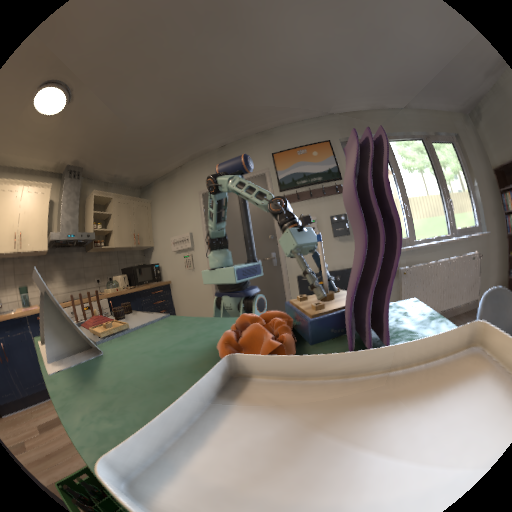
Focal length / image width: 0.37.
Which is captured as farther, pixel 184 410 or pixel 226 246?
pixel 226 246

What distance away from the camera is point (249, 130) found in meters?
1.988

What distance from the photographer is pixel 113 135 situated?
1.361 m

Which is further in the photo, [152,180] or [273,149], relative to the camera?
[152,180]

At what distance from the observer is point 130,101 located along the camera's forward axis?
1.032m

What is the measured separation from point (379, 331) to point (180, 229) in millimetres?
2653

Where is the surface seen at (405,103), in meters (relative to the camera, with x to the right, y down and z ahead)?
(1.801, -1.837, 1.249)

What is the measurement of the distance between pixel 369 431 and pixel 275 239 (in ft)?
6.533

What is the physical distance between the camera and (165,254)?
2.683 meters

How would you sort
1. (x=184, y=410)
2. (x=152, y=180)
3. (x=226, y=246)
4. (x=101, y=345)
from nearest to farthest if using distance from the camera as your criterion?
(x=184, y=410)
(x=101, y=345)
(x=226, y=246)
(x=152, y=180)

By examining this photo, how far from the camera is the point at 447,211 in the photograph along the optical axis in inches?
53.99

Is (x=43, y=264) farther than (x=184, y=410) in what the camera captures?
Yes

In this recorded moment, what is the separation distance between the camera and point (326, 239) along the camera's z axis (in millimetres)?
1872

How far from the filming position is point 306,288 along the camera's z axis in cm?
189.1

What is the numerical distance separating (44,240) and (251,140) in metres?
2.732

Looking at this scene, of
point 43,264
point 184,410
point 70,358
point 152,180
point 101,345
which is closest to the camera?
point 184,410

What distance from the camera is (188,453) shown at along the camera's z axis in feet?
0.390

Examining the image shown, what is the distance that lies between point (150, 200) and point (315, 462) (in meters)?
3.361

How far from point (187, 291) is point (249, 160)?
2.130 metres

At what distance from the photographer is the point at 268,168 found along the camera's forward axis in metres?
2.030

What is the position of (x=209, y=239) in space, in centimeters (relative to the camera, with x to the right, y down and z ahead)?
(-24.6, -8.7, 98.7)

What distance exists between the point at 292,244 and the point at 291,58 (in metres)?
1.637

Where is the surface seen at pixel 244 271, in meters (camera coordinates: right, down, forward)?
(-0.057, 0.077, 0.943)
